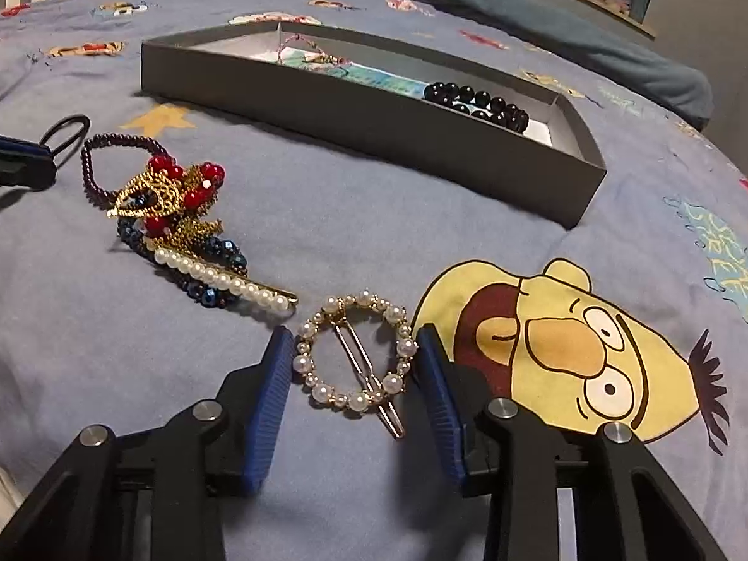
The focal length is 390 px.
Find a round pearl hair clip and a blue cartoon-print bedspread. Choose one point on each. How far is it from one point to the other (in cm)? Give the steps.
Round pearl hair clip: pixel (375, 397), depth ≈ 10.8 cm
Blue cartoon-print bedspread: pixel (680, 317), depth ≈ 12.9 cm
Difference across the image ≈ 14.6 cm
Depth difference = 12.9 − 10.8 = 2.1 cm
Distance = √(difference across the image² + depth difference²) = √(14.6² + 2.1²) = 14.8 cm
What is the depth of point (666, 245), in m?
0.188
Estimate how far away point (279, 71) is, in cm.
18.6
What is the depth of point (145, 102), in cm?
22.1
